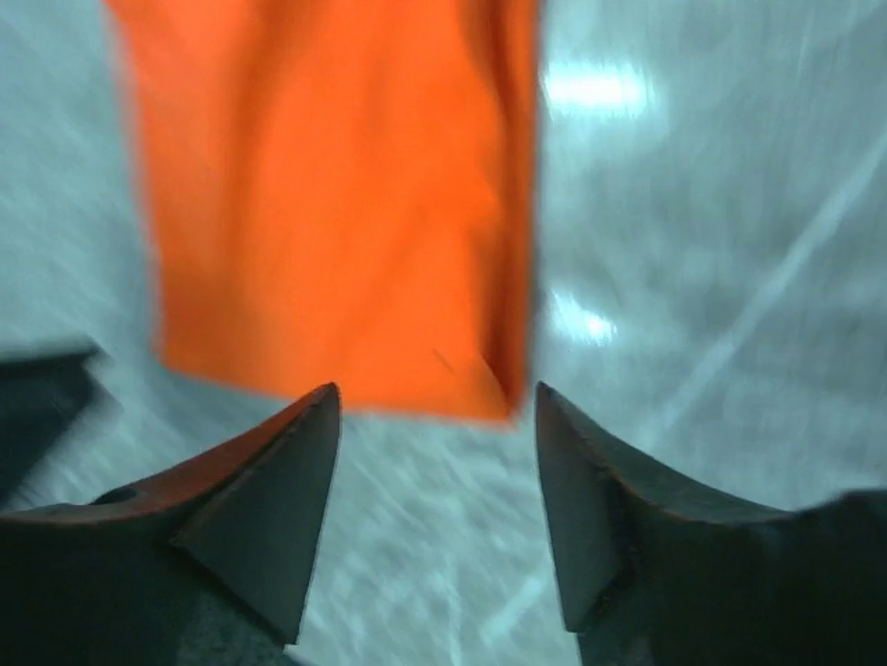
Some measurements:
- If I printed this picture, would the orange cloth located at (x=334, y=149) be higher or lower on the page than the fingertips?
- higher
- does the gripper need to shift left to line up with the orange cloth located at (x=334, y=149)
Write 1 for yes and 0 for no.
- 1
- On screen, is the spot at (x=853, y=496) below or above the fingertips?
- below
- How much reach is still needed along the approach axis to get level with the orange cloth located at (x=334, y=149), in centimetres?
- 12.2 centimetres
